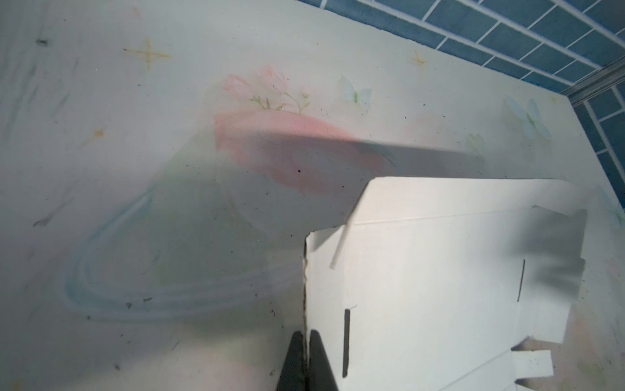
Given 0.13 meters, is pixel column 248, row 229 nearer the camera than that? No
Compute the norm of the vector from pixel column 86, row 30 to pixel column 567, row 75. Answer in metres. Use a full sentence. Pixel column 567, row 75 lies at a distance from pixel column 86, row 30 of about 0.810 meters.
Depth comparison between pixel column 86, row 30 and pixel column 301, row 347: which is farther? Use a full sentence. Seen from the camera, of pixel column 86, row 30 and pixel column 301, row 347 the further one is pixel column 86, row 30.
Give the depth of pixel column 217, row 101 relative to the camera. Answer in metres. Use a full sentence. The range from the camera to pixel column 217, row 101 is 0.188 meters.
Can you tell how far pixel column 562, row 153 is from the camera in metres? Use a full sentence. The distance between the lens and pixel column 562, row 153 is 0.399 meters.
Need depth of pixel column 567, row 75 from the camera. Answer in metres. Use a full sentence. As far as I can tell, pixel column 567, row 75 is 0.477 meters from the camera.
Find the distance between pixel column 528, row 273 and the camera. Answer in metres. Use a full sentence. The distance from the camera to pixel column 528, row 273 is 0.210 meters.
